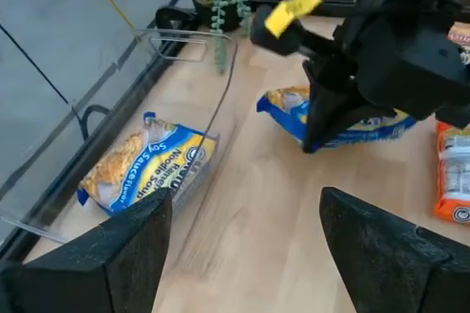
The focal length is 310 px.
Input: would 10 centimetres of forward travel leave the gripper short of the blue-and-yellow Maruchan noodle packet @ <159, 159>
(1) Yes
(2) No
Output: (1) Yes
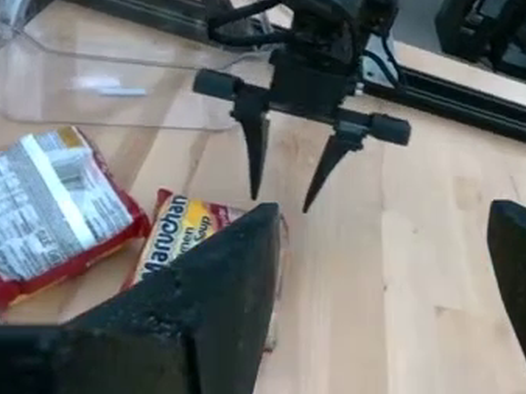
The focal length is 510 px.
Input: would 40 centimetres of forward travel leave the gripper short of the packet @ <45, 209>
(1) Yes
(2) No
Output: (2) No
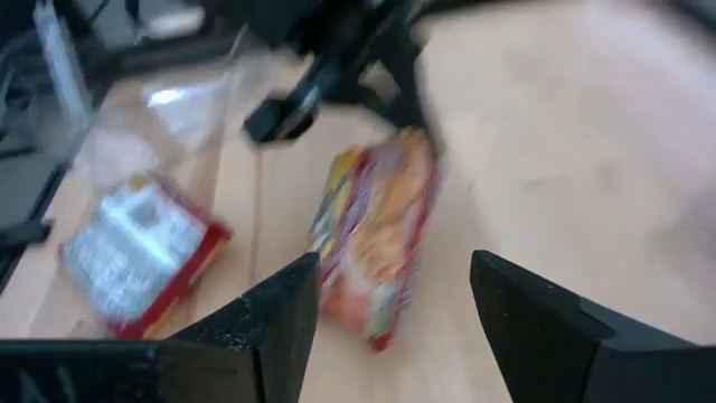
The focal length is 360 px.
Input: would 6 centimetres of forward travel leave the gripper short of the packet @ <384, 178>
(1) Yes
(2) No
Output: (1) Yes
